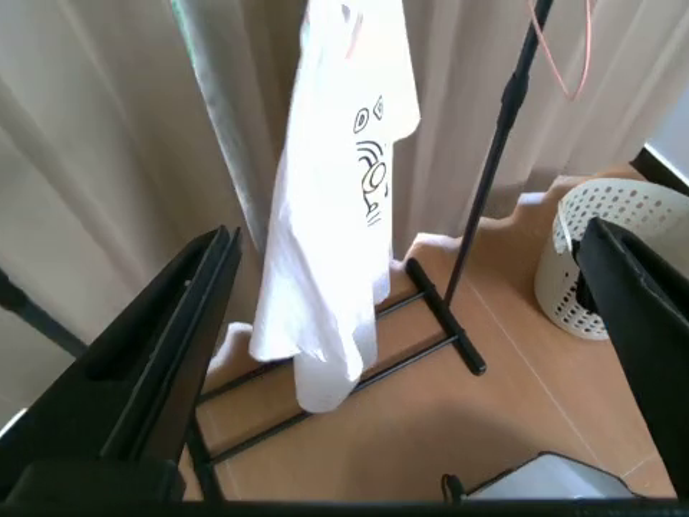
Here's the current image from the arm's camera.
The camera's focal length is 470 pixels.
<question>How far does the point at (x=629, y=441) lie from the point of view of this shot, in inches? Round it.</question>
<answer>It's 46 in away.</answer>
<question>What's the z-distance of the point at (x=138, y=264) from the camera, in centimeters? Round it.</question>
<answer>Roughly 95 cm.</answer>
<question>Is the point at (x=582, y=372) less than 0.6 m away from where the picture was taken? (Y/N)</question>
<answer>N.</answer>
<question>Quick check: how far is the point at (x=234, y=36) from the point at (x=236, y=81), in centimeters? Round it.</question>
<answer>roughly 7 cm</answer>
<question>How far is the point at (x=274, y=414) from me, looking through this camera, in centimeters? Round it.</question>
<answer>Maybe 125 cm.</answer>
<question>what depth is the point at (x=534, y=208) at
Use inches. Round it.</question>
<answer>Approximately 63 in.</answer>
